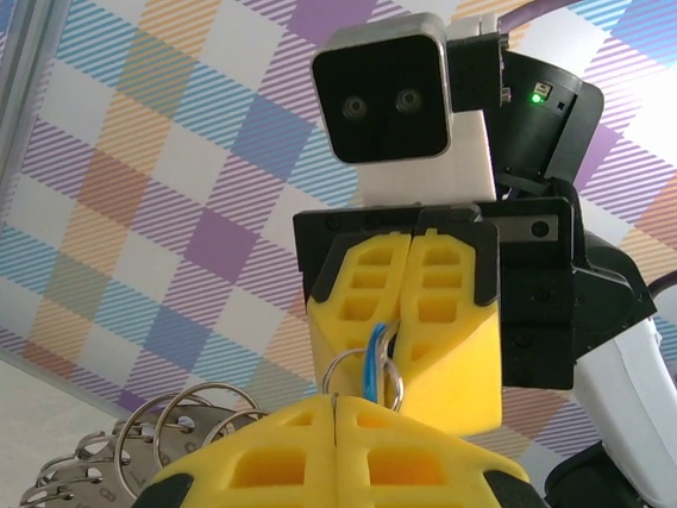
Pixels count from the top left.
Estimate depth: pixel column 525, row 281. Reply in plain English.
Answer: Measured from the camera, pixel column 525, row 281 is 17 cm away.
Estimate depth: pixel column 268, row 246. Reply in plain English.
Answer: Measured from the camera, pixel column 268, row 246 is 68 cm away.
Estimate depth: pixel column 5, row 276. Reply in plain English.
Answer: Measured from the camera, pixel column 5, row 276 is 72 cm away.
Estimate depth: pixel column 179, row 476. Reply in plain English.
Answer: Measured from the camera, pixel column 179, row 476 is 6 cm away.
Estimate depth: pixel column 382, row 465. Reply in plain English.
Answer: Measured from the camera, pixel column 382, row 465 is 7 cm away.
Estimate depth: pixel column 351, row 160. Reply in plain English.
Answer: Measured from the camera, pixel column 351, row 160 is 17 cm away.
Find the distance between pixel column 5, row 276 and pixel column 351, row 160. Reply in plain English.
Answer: The vector from pixel column 5, row 276 to pixel column 351, row 160 has a length of 77 cm.
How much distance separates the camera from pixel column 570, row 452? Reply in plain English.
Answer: From the lens, pixel column 570, row 452 is about 75 cm away.
